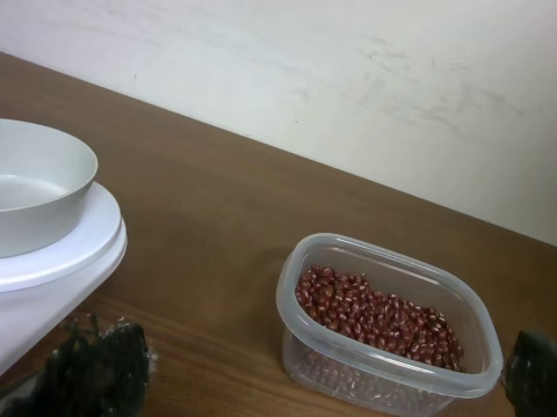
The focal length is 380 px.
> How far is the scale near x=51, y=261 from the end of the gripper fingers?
23.9 centimeters
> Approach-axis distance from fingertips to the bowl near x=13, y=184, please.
19.7 centimeters
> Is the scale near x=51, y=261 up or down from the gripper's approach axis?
down
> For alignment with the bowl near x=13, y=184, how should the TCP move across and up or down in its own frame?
24.9 centimeters to the left, then 3.3 centimeters down
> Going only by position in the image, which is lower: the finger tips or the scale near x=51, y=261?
the finger tips
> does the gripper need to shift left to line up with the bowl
yes
